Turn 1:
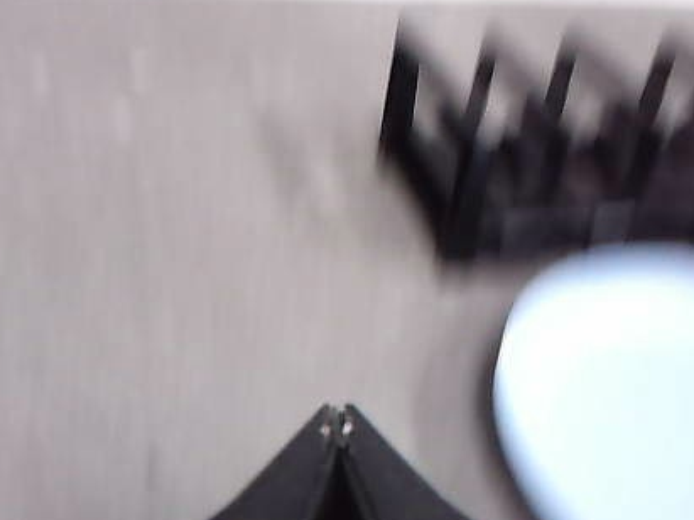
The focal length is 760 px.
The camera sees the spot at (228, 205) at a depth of 39.0 cm.
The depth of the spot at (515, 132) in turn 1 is 44.3 cm.
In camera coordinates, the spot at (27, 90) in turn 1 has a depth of 46.6 cm.
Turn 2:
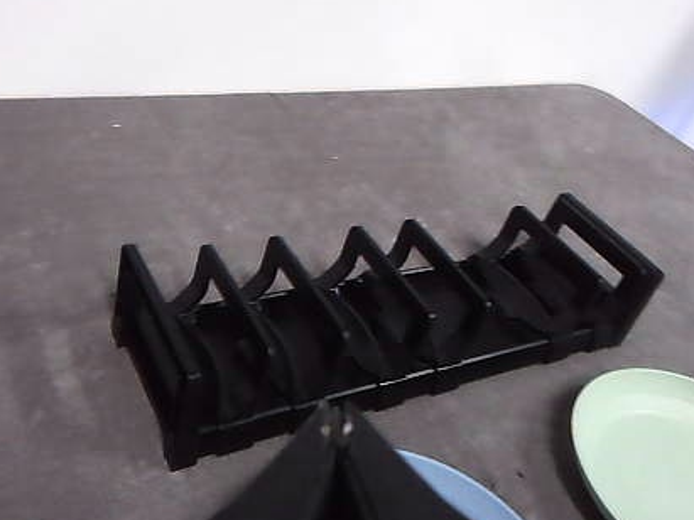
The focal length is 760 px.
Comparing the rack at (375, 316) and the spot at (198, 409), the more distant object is the rack at (375, 316).
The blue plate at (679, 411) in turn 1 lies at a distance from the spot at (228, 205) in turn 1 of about 22.8 cm.
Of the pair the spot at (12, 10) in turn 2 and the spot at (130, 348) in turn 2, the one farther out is the spot at (12, 10) in turn 2.
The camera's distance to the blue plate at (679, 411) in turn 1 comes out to 30.8 cm.
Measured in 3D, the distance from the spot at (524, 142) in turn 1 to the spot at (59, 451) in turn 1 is 28.2 cm.
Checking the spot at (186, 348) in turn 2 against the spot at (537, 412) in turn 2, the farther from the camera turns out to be the spot at (537, 412) in turn 2.
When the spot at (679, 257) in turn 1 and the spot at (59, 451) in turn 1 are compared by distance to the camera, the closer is the spot at (59, 451) in turn 1.
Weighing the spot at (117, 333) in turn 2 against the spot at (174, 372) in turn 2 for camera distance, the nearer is the spot at (174, 372) in turn 2.
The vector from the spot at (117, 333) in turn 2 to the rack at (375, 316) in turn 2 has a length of 17.9 cm.
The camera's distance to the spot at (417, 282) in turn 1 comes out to 35.7 cm.
